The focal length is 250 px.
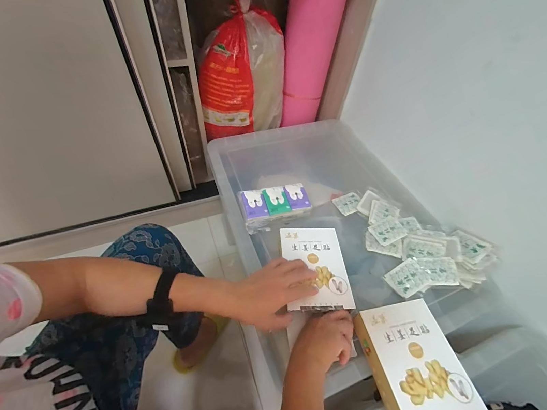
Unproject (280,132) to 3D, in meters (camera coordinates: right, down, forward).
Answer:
(0.024, -0.238, 0.830)

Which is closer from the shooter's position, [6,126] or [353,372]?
[353,372]

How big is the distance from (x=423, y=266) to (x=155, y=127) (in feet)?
2.68

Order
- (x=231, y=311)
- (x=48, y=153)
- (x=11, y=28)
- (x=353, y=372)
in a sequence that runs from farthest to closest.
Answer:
(x=48, y=153), (x=11, y=28), (x=353, y=372), (x=231, y=311)

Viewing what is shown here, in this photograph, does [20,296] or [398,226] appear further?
[398,226]

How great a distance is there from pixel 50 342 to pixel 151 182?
1.964ft

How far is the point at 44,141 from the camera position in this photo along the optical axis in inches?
29.88

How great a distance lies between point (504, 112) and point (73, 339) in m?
1.11

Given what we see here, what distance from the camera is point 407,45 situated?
0.73m

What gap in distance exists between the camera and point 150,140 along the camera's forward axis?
31.20 inches

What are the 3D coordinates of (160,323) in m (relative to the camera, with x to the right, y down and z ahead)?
(-0.178, 0.187, 0.395)

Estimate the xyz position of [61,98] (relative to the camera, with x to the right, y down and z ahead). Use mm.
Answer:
(-575, -289, 681)

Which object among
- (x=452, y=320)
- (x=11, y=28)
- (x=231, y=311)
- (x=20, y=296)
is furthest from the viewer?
(x=11, y=28)

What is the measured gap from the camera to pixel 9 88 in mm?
644

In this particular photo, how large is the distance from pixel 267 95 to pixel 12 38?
0.62 m

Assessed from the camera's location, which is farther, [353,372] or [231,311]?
[353,372]

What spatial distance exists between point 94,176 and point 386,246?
938 millimetres

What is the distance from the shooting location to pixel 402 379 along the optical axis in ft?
1.19

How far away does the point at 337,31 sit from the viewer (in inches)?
29.51

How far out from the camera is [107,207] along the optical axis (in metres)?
0.92

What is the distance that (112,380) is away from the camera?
0.40 m

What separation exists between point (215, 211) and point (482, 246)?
2.857 ft

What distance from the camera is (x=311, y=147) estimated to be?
84.2cm
